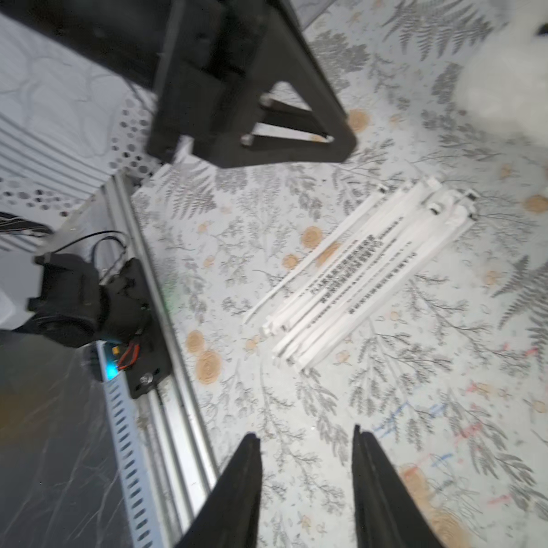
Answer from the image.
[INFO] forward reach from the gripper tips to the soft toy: 22.6 cm.
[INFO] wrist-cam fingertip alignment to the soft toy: Right by 18.6 cm, up by 10.9 cm.
